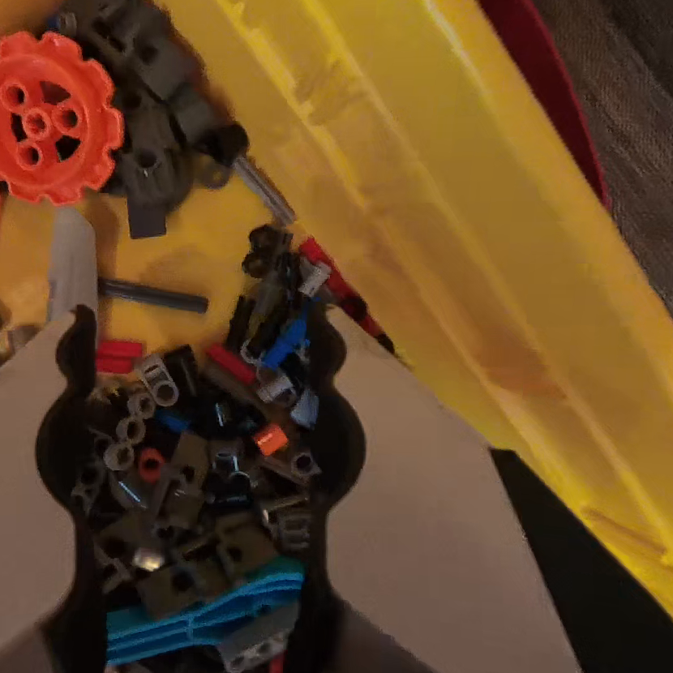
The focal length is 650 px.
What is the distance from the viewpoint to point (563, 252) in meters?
0.106

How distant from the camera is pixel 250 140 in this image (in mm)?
174

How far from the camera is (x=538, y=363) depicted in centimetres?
13.4

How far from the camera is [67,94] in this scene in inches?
6.16

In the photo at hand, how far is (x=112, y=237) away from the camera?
6.91 inches

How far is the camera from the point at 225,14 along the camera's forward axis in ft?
0.438

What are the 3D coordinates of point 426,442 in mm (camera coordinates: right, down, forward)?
(12, 16, 98)

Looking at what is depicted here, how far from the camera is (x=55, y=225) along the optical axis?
159 mm

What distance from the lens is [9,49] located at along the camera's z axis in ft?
0.479

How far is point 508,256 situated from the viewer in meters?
0.118
